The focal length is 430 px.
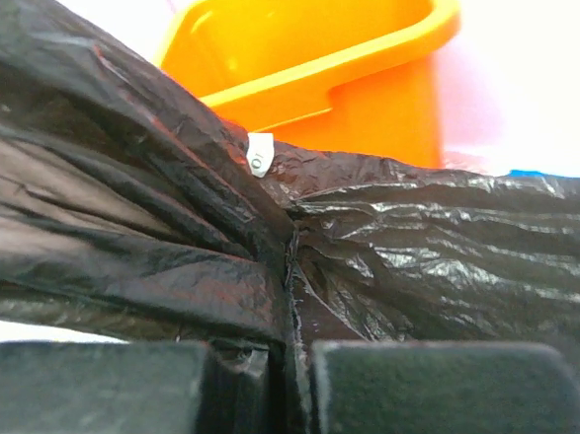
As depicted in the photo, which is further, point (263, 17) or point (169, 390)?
point (263, 17)

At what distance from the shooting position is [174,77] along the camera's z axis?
1.555ft

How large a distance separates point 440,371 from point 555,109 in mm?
682

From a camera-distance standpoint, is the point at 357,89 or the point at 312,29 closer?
the point at 357,89

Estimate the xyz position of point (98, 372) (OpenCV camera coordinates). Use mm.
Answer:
(-15, 12, 33)

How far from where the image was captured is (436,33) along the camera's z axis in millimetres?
309

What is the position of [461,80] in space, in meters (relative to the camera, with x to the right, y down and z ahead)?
(0.256, -0.204, 0.638)

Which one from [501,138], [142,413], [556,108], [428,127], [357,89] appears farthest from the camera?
[501,138]

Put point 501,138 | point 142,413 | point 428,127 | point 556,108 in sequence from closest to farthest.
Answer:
1. point 142,413
2. point 428,127
3. point 556,108
4. point 501,138

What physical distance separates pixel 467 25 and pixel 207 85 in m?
0.35

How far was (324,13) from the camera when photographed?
1.837ft

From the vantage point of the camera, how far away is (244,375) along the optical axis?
0.04 metres

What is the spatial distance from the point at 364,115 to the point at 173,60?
245 mm

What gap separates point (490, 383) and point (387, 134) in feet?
1.22

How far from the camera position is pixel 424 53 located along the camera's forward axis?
317mm

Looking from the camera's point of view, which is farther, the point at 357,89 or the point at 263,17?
the point at 263,17

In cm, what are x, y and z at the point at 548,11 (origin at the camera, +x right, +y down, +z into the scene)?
(30.8, -24.5, 50.7)

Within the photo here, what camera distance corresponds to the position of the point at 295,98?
343 millimetres

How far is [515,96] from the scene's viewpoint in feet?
2.00

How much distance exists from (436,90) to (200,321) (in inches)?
13.54

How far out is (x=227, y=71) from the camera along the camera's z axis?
0.60 m

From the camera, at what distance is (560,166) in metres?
0.65

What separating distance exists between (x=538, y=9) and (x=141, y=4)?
2.260 feet
